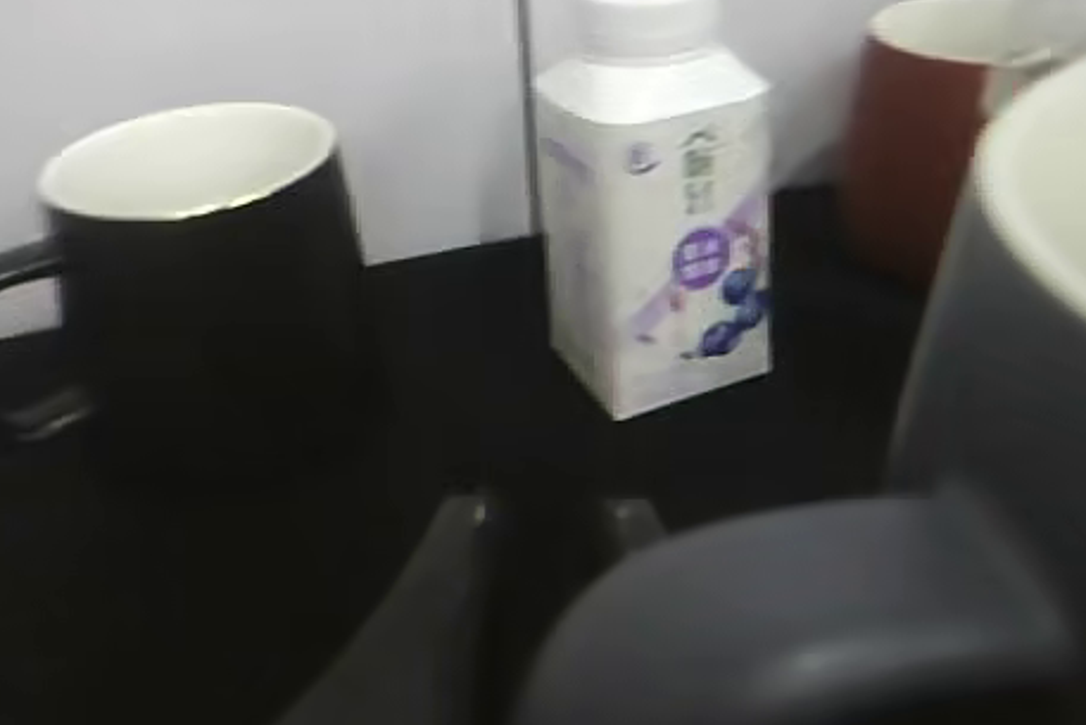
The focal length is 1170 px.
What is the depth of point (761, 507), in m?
0.299
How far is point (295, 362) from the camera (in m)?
0.318
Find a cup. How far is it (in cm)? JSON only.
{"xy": [198, 250], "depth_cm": 29.4}
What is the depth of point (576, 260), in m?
0.338
